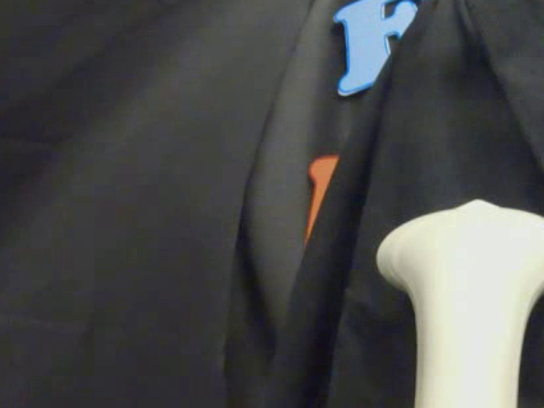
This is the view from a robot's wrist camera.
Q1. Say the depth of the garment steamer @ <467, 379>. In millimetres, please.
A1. 107 mm.

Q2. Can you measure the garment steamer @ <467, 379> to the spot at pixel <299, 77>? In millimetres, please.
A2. 984 mm.

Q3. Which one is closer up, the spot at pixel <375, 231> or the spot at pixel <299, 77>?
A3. The spot at pixel <375, 231>.

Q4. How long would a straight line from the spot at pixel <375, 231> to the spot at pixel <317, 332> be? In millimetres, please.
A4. 104 mm.

